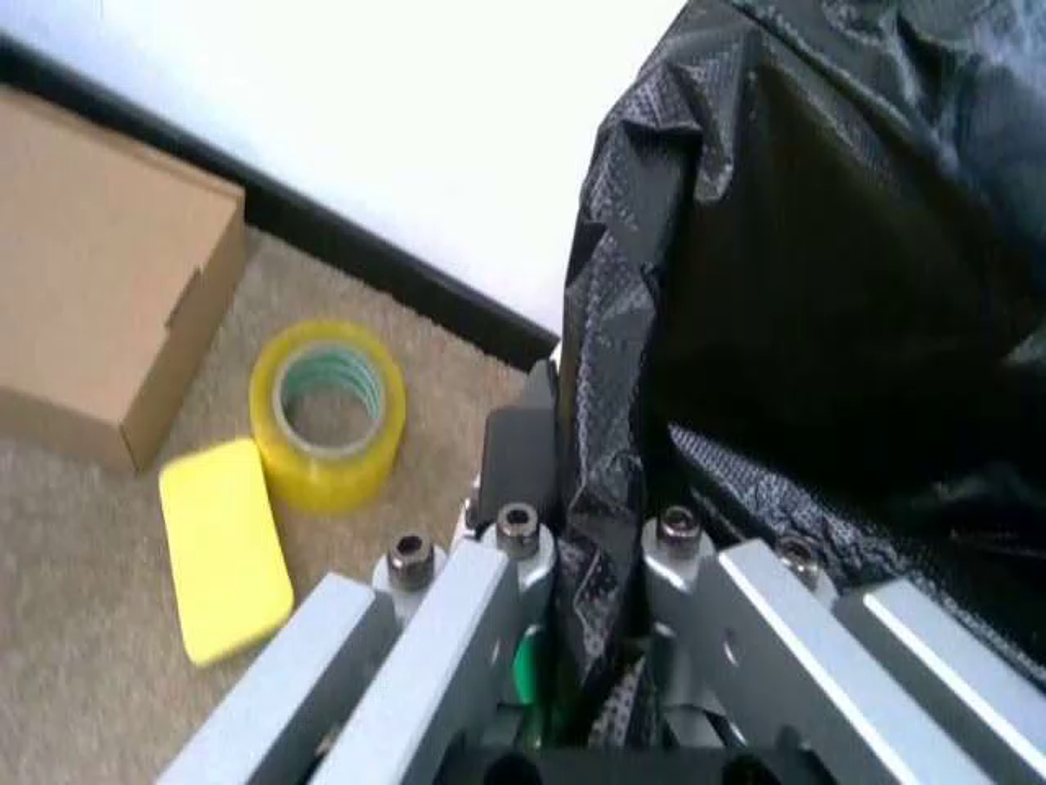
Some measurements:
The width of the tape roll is 11.7 centimeters.
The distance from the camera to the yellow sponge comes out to 36.0 centimeters.
